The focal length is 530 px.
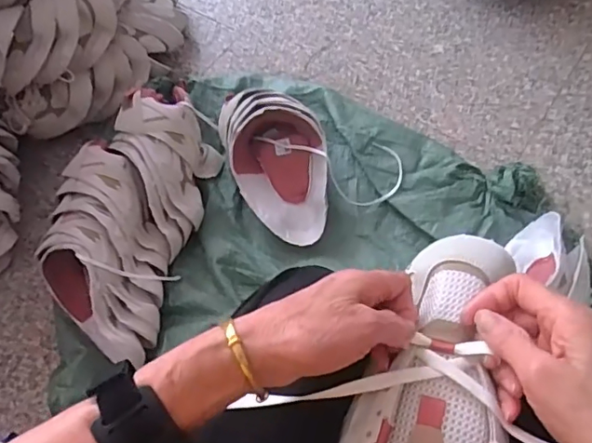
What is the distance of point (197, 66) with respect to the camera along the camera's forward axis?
118.2cm

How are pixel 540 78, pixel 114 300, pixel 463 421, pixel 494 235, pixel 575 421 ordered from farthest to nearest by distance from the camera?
pixel 540 78
pixel 494 235
pixel 114 300
pixel 463 421
pixel 575 421

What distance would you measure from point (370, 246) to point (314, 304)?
2.044 feet

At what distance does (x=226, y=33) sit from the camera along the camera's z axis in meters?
1.220

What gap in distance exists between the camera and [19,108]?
1.032m

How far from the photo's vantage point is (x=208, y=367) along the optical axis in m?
0.286

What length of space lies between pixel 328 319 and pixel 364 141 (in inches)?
27.57

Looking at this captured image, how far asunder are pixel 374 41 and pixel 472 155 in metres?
0.354

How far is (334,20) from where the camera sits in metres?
1.205

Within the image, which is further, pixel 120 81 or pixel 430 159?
pixel 120 81

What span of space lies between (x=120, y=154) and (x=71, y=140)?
291 millimetres

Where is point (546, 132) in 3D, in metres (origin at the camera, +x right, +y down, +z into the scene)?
(0.477, -0.169, 1.015)

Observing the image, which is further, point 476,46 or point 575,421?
point 476,46

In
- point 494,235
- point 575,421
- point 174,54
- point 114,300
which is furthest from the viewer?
point 174,54

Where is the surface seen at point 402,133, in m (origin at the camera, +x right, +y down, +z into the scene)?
(0.196, -0.162, 0.982)

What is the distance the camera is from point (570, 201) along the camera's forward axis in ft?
3.062

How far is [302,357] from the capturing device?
0.296m

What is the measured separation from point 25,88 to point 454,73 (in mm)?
854

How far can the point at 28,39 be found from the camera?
3.286ft

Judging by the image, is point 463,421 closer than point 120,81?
Yes

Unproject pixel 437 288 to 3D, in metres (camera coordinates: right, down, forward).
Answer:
(0.101, 0.048, 0.383)

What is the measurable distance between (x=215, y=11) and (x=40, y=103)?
0.456m

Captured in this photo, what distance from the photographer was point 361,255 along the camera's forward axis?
0.922 m
